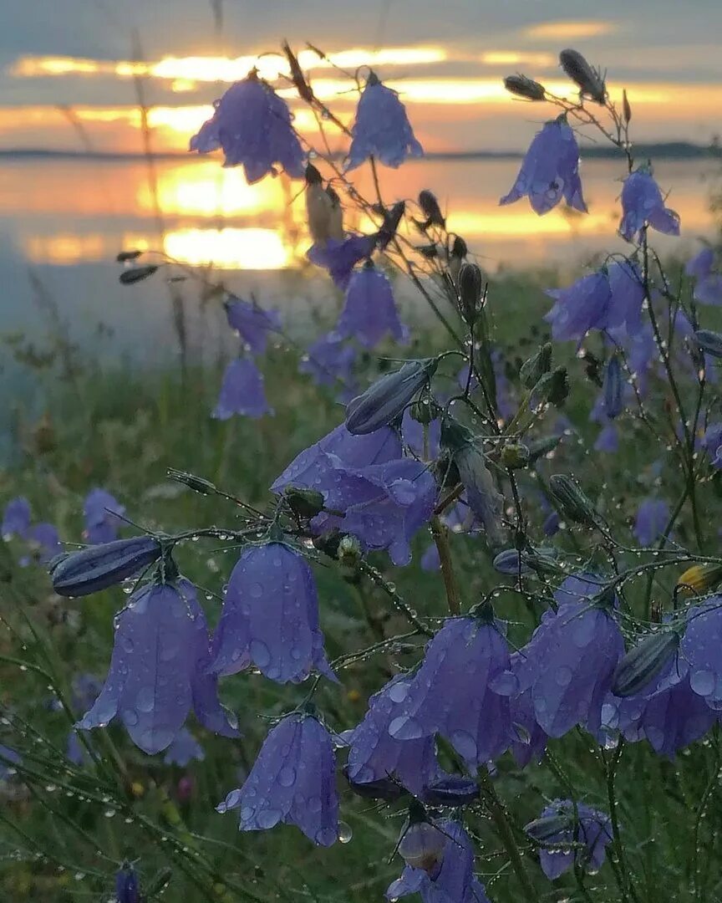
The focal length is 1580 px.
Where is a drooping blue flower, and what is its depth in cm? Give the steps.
Position in the image: (160, 670)
Opposite edges: (150, 753), (169, 584)
Apparent size = √((169 - 150)² + (753 - 584)²) = 170 px
Actual size ≈ 2.1 cm
Depth = focal length × actual size / apparent size = 1580 × 2.1 / 170 = 19.5 cm
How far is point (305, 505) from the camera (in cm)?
18.4
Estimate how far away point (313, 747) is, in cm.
20.3
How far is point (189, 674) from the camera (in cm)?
19.5
